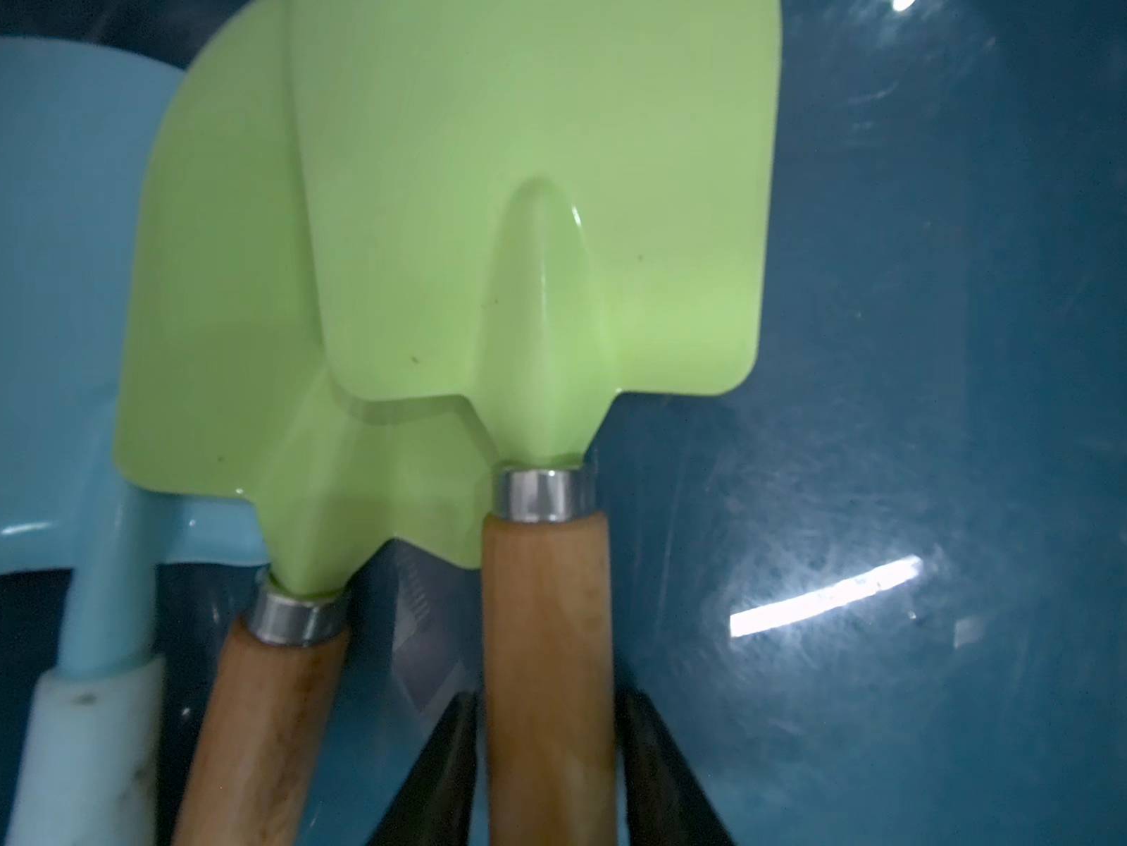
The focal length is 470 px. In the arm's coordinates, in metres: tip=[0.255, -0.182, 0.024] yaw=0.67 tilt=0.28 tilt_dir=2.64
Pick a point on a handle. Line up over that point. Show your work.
Handle: pixel (546, 658)
Spot straight below the gripper: (558, 678)
Offset right in the picture ≈ 0.000 m
Offset up in the picture ≈ 0.018 m
Picture right, in the arm's axes = (cos(yaw), sin(yaw)) = (cos(0.67), sin(0.67)) = (0.784, 0.621)
Picture up, in the arm's axes = (-sin(yaw), cos(yaw)) = (-0.621, 0.784)
Move = offset right × picture right + offset up × picture up = 0.000 × (0.784, 0.621) + 0.018 × (-0.621, 0.784) = (-0.011, 0.014) m
Goal = tip + move = (0.255, -0.182) + (-0.011, 0.014) = (0.244, -0.168) m
Distance to move = √((-0.011)² + 0.014²) = 0.018 m
Already lined up (within 0.02 m)? 0.018 < 0.02, so yes
